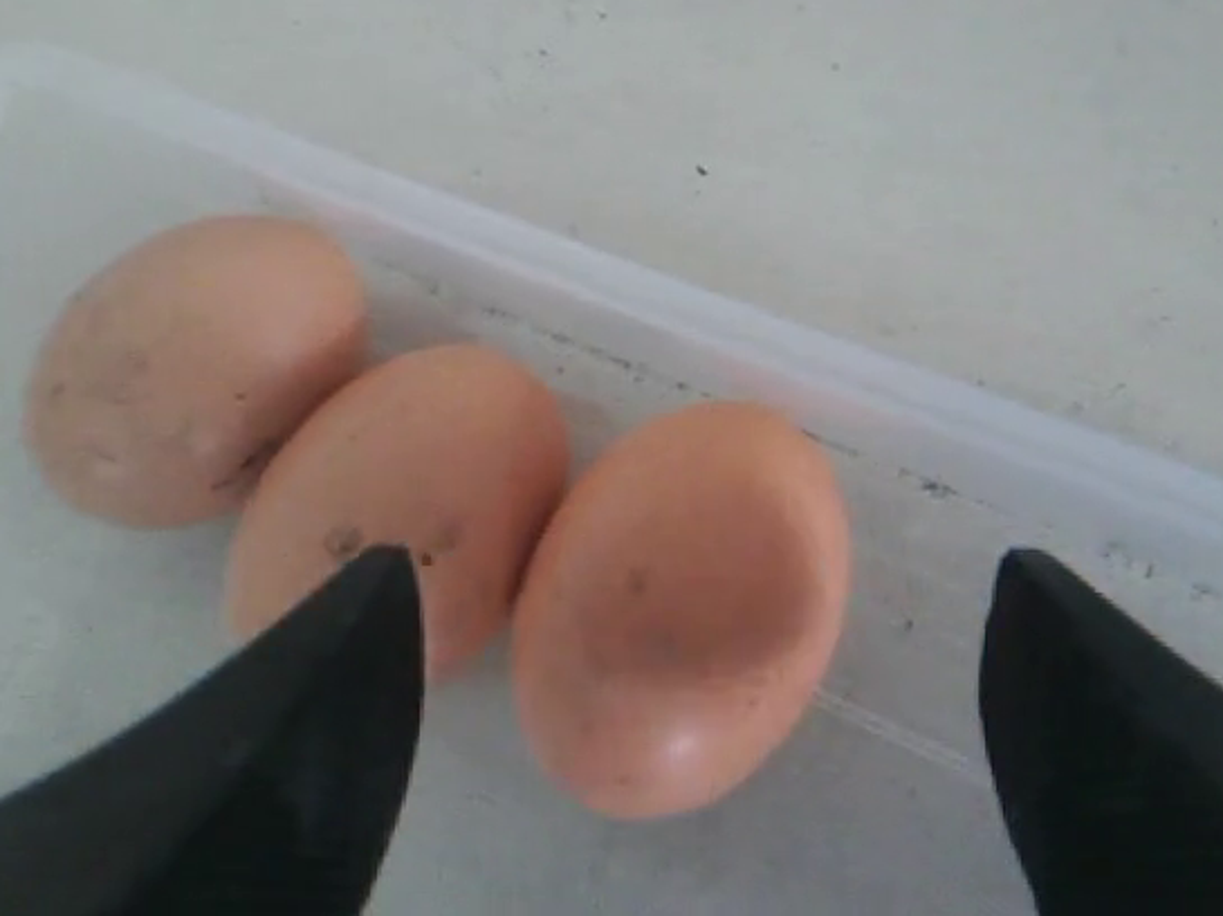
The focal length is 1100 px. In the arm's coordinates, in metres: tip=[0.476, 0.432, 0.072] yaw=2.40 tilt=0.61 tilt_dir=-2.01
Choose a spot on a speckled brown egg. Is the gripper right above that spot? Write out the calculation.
Speckled brown egg: pixel (436, 456)
Where the gripper would land: (741, 617)
Gap right in the picture ≈ -0.044 m
Gap up in the picture ≈ 0.021 m
Picture right, in the arm's axes = (cos(yaw), sin(yaw)) = (cos(2.40), sin(2.40)) = (-0.737, 0.675)
Picture up, in the arm's axes = (-sin(yaw), cos(yaw)) = (-0.675, -0.737)
Move = gap right * picture right + gap up * picture up = -0.044 * (-0.737, 0.675) + 0.021 * (-0.675, -0.737) = (0.018, -0.045) m
New position = tip + move = (0.476, 0.432) + (0.018, -0.045) = (0.494, 0.387) m
Length of the move = sqrt(0.018^2 + (-0.045)^2) = 0.048 m
Lined up (within 0.02 m)? 0.048 >= 0.02, so no
